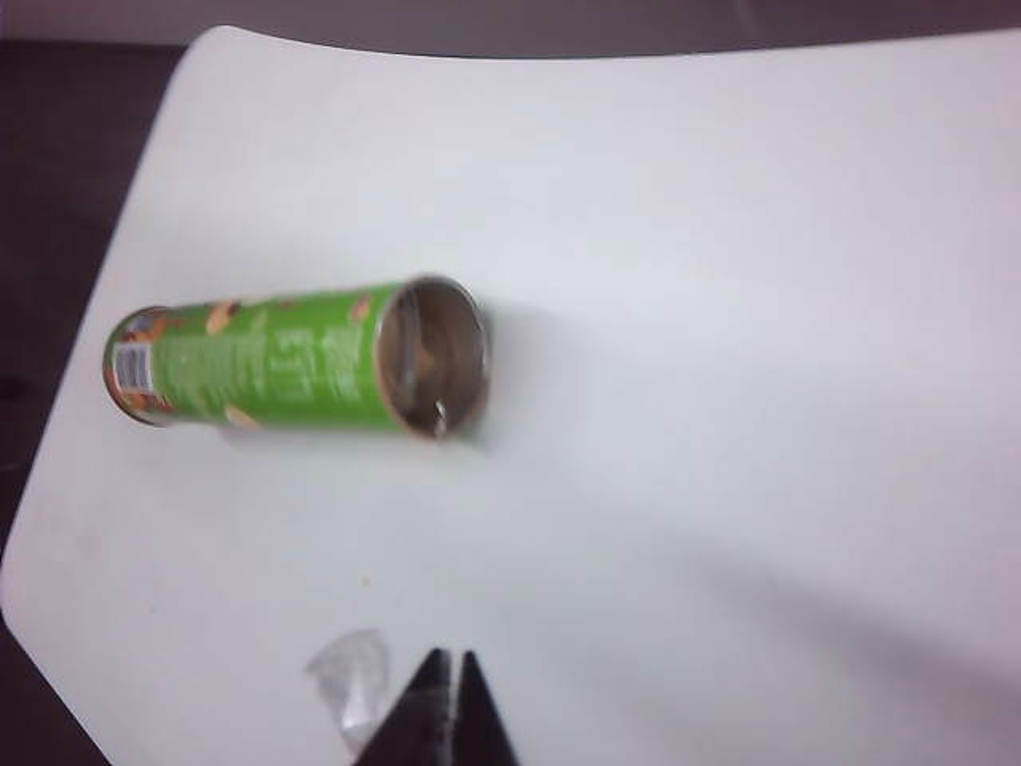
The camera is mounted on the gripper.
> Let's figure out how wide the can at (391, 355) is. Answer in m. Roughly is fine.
0.06 metres.
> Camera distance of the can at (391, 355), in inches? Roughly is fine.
11 inches.
